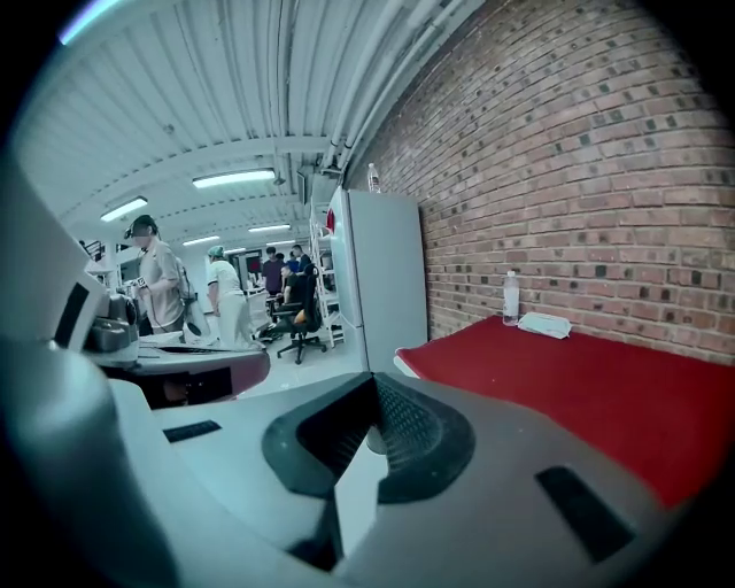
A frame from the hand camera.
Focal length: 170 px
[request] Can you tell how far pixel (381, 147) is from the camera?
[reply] ~1.53 metres.
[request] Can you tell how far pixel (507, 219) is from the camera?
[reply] ~0.66 metres.
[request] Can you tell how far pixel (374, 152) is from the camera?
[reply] ~1.69 metres.
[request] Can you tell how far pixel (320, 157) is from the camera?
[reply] ~2.44 metres.
